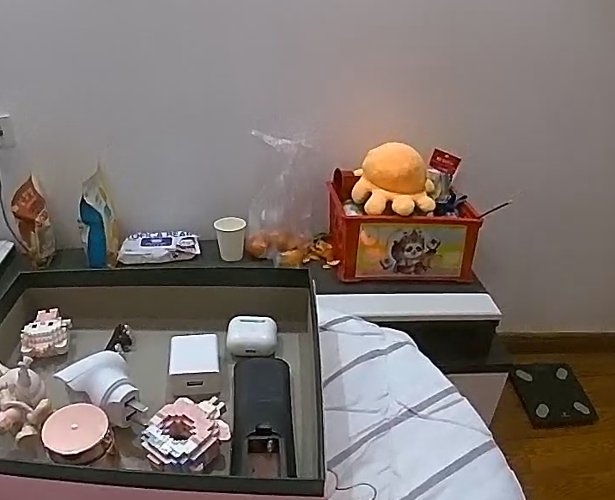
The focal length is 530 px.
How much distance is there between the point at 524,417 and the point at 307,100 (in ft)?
3.341

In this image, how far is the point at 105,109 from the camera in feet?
3.863

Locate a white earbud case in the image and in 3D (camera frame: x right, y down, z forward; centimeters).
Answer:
[254, 332], at (-4.4, 7.0, 44.2)

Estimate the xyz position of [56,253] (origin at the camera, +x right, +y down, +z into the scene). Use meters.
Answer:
(-0.651, -0.008, 1.284)

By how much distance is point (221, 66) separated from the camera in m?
1.178

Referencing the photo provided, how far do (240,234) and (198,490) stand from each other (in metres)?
0.993

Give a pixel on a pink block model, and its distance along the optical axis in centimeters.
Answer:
(184, 435), 33.8 centimeters

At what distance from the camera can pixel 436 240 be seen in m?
1.174

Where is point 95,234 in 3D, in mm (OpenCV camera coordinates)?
(-479, -46, 1152)

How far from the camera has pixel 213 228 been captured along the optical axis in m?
1.345

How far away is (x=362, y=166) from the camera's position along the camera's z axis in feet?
3.973

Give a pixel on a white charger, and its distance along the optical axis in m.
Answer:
[194,362], 0.399 m

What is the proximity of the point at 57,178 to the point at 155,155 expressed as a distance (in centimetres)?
25.9

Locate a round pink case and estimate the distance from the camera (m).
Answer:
(78, 433), 0.287 m

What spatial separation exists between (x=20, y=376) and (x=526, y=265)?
1.465m

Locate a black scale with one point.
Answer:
[553, 394]

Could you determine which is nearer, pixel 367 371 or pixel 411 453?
pixel 411 453

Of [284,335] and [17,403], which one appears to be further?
[284,335]

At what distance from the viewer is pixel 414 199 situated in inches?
45.59

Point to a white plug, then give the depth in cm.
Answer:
(95,384), 33.6 cm

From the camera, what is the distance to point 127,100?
1.177 meters

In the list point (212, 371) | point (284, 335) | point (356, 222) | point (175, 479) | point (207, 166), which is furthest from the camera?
point (207, 166)

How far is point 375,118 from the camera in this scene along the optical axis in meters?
1.273
